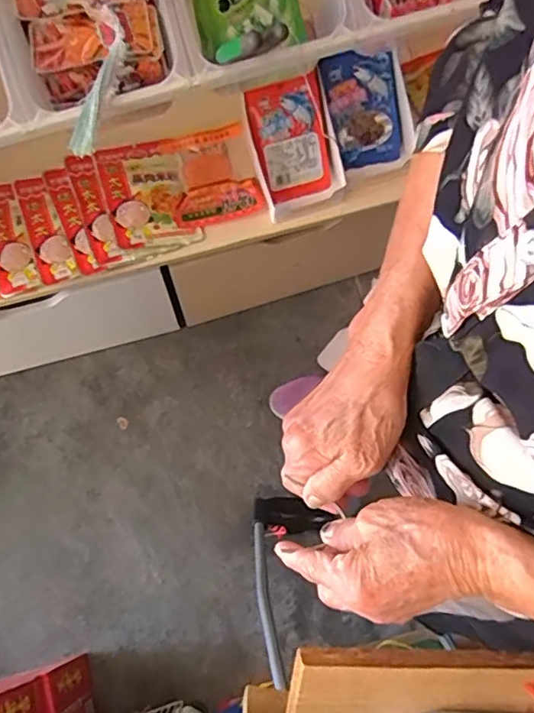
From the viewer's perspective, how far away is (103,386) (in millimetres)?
1226

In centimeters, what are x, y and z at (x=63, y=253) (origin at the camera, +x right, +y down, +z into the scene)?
(-33.5, -16.7, 94.5)

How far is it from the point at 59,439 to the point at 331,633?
0.683 m

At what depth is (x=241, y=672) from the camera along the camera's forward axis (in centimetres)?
106.0

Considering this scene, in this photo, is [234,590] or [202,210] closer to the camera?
[202,210]

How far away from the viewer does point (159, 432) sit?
47.55 inches

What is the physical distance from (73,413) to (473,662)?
100.6 cm

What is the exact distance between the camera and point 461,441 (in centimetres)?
32.8

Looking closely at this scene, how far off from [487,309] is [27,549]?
3.759ft

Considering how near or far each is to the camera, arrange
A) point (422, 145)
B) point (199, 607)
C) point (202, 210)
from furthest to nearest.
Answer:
1. point (199, 607)
2. point (202, 210)
3. point (422, 145)

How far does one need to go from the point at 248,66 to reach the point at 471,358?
22.37 inches

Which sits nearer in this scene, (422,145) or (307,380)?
(422,145)

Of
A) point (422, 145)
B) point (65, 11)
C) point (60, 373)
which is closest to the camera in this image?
point (422, 145)

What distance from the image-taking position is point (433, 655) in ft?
1.201

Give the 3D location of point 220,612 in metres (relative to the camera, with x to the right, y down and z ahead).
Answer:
(-0.093, 0.511, 1.104)

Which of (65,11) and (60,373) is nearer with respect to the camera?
(65,11)

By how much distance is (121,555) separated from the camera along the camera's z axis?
112.6 centimetres

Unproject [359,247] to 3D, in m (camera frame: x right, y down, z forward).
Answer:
(0.190, -0.223, 1.235)

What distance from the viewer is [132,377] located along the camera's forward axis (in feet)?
4.065

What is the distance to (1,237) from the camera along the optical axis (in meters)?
0.957

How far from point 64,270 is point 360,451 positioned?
0.737 metres

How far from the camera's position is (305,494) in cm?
37.0

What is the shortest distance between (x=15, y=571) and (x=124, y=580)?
0.758 ft
